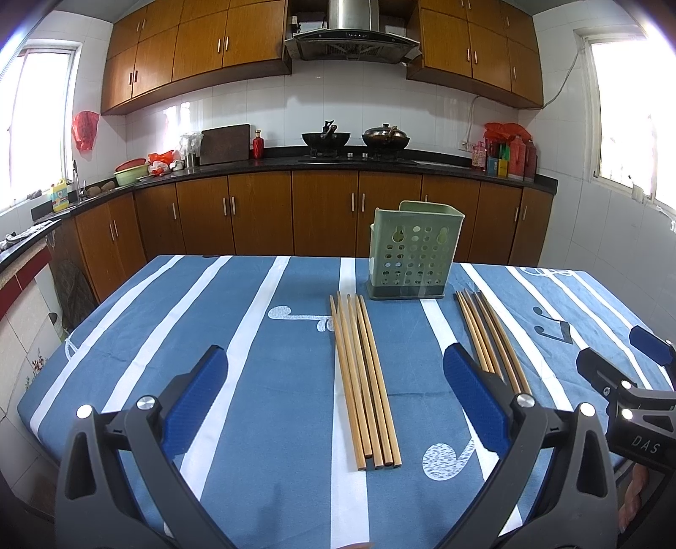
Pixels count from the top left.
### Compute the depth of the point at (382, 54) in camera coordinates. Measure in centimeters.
133.9

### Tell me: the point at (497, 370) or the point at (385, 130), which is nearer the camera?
point at (497, 370)

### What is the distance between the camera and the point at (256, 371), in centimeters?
26.9

